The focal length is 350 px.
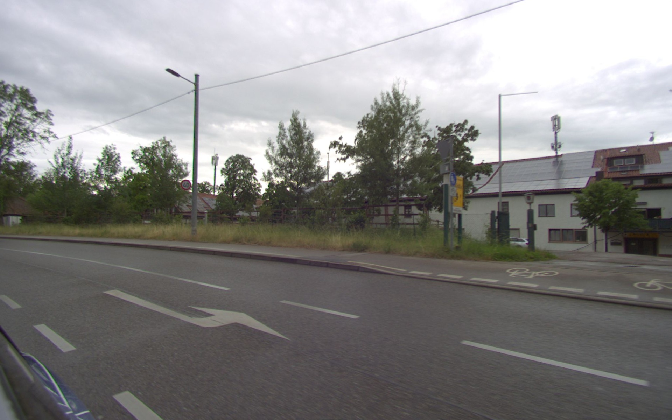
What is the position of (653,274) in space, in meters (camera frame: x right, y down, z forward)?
(6.58, 1.31, 7.11)

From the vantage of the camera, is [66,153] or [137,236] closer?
[137,236]

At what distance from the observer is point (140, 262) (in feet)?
36.5

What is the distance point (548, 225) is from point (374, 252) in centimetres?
3711

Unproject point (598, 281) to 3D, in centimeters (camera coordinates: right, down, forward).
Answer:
(506, 133, 660)

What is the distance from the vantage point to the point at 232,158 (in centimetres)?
6454

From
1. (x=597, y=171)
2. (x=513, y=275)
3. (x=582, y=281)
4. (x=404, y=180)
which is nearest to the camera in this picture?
(x=582, y=281)

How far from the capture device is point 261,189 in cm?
6388

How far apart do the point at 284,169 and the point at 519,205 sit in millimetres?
33075

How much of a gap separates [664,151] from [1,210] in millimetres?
79266

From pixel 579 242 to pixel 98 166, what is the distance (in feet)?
169

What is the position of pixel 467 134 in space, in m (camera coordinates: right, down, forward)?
(11.74, -6.16, 29.93)

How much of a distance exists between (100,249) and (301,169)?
1098 cm

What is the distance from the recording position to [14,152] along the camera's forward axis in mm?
38776

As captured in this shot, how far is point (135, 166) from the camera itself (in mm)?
57971

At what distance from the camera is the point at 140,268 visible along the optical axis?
984 cm

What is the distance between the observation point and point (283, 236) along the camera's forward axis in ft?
51.1

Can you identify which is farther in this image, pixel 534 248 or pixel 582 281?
pixel 534 248

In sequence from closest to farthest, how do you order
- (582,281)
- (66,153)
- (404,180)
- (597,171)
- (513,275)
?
(582,281), (513,275), (404,180), (66,153), (597,171)

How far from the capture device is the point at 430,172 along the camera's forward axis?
17.9 meters

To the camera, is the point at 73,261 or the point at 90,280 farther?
the point at 73,261

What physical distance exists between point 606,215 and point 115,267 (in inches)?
1097

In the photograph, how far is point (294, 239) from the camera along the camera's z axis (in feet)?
48.7
